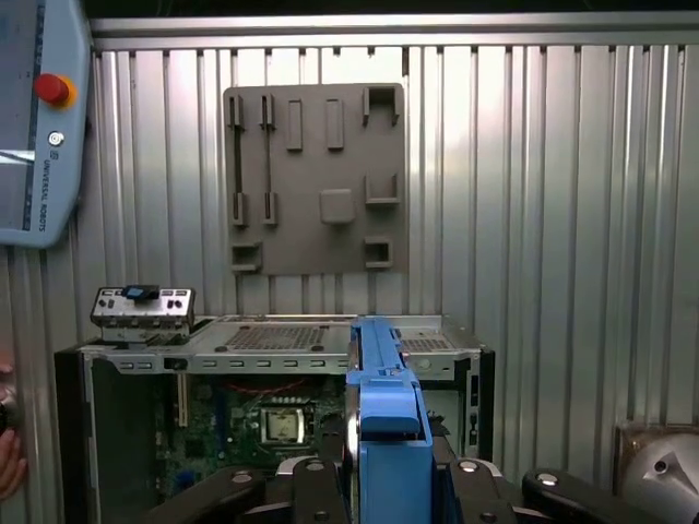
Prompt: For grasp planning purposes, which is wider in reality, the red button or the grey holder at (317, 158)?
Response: the grey holder

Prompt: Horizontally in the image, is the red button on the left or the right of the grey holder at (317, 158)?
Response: left

